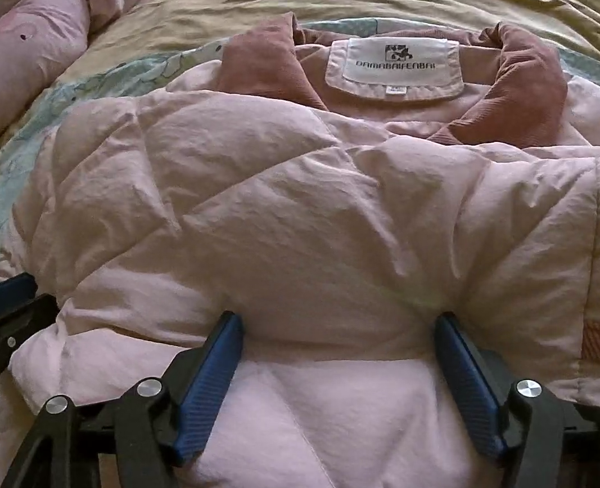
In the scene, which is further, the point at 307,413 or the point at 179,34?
the point at 179,34

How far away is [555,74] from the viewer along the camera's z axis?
150mm

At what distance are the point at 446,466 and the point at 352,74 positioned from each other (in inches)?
8.57

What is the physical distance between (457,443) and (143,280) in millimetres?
118

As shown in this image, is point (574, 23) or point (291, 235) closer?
point (291, 235)

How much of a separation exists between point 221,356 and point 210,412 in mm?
18

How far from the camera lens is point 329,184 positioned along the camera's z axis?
0.369 ft

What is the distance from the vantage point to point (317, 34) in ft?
0.786

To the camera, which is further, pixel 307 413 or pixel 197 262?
pixel 197 262

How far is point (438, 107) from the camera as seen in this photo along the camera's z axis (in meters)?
0.180

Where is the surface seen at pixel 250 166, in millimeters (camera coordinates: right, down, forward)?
(-18, -28, 124)

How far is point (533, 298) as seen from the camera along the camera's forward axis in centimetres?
8.3

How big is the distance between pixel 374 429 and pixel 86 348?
0.343 ft

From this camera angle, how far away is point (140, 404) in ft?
0.224

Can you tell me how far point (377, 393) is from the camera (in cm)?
8.9

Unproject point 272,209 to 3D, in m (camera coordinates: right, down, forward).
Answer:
(-0.009, -0.011, 0.115)

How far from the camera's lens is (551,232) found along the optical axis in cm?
8.2
